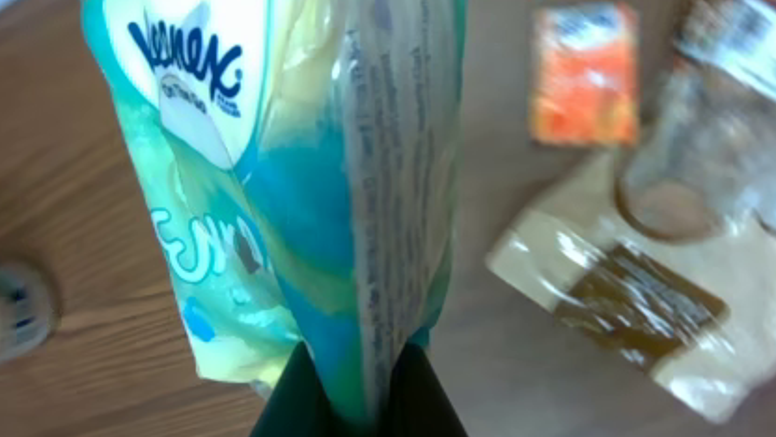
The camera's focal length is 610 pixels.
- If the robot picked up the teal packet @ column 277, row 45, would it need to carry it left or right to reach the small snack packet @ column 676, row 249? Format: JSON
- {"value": "right"}
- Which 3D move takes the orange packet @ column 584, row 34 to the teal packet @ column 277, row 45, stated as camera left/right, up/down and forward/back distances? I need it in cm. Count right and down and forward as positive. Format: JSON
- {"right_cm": -12.4, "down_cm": 5.3, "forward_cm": -26.3}
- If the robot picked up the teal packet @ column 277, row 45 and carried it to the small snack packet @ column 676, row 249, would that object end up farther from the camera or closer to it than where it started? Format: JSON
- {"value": "farther"}
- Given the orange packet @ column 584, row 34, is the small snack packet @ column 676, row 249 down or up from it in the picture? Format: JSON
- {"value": "down"}
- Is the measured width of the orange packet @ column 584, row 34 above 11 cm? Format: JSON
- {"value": false}
